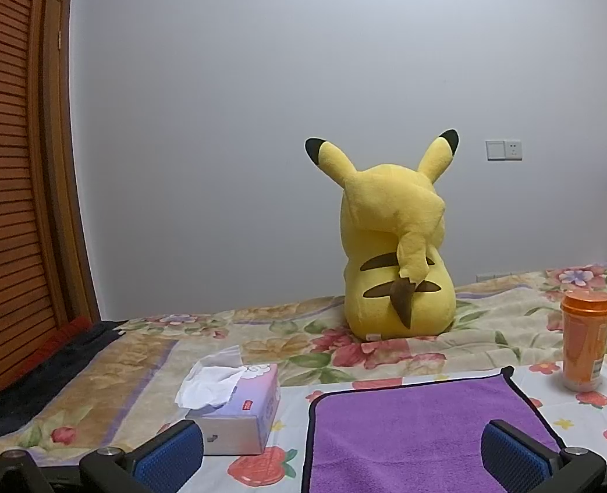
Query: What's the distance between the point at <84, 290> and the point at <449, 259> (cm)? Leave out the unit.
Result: 166
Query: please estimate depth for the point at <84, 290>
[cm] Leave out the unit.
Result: 183
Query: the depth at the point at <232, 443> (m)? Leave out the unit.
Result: 0.46
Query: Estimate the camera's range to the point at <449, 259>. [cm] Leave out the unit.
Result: 181
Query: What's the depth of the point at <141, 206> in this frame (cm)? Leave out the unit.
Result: 188
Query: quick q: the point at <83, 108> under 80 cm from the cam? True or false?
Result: False
